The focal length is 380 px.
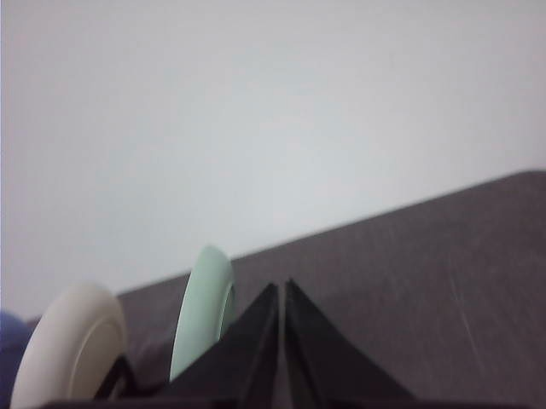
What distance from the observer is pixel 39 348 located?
34.0cm

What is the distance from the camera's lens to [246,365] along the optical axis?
0.254 ft

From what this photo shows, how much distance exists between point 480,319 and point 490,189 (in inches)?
14.46

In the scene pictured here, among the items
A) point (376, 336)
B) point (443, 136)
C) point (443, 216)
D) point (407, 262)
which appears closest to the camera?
point (376, 336)

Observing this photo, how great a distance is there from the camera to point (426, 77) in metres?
0.707

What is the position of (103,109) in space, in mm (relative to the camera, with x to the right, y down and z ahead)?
(-337, -180, 740)

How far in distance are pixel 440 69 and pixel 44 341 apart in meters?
0.715

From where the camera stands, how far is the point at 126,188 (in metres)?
0.789

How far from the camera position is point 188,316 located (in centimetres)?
31.3

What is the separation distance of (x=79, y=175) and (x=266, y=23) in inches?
18.63

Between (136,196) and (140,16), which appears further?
(136,196)

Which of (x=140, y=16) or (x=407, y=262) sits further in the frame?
(x=140, y=16)

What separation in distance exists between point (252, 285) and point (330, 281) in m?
0.150

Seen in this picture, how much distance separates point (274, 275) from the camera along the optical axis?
2.261ft

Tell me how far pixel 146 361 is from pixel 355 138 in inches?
20.72

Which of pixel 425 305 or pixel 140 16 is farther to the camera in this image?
pixel 140 16

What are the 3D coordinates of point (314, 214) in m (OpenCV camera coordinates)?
(0.070, 0.022, 0.796)

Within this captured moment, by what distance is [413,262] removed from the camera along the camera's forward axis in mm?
585

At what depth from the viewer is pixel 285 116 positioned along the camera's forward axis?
735 mm

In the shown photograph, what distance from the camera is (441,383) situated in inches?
14.75

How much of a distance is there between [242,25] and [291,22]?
0.086 m

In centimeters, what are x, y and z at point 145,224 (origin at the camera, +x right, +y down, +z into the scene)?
(-28.4, 4.4, 81.3)

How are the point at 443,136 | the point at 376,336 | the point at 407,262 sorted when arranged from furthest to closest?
the point at 443,136, the point at 407,262, the point at 376,336
